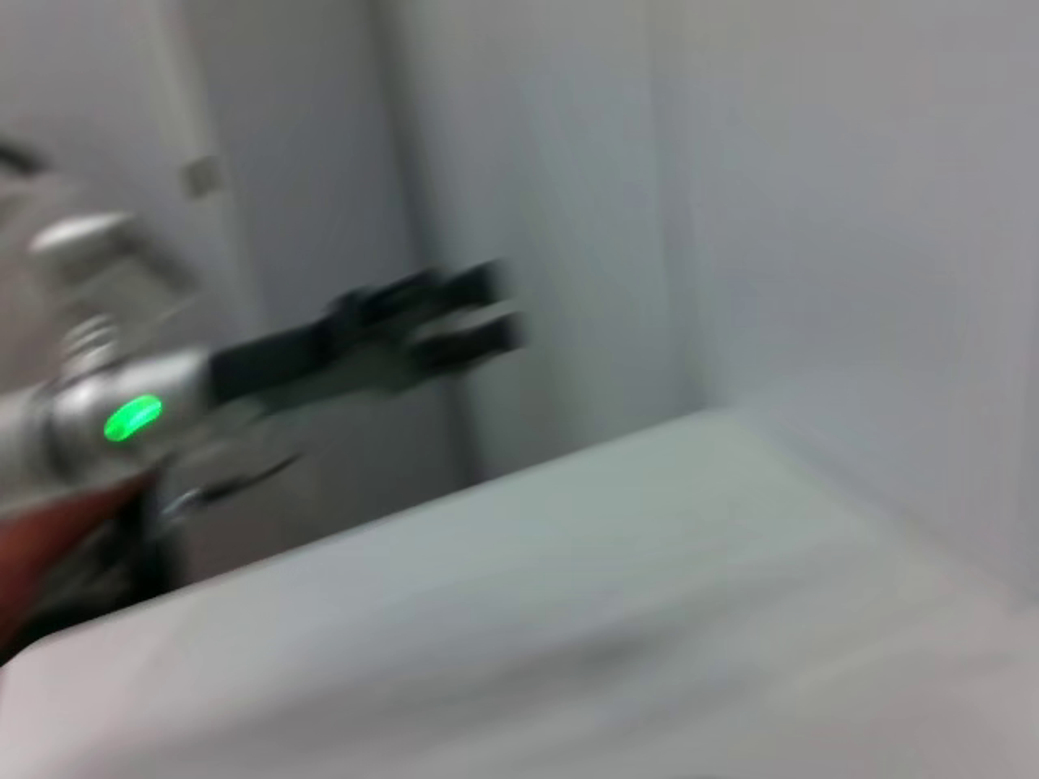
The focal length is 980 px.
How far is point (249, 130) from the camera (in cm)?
132.0
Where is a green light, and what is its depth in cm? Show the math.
Location: (135, 421)
Opposite edges: (105, 436), (160, 399)
Span in pixels = √((160 - 105)² + (436 - 399)²) = 66 px
True span ≈ 3.4 cm
Depth = focal length · true span / span in pixels = 980 · 3.4 / 66 = 50.5 cm
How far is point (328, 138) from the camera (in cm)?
138.1
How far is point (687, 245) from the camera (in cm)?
82.9
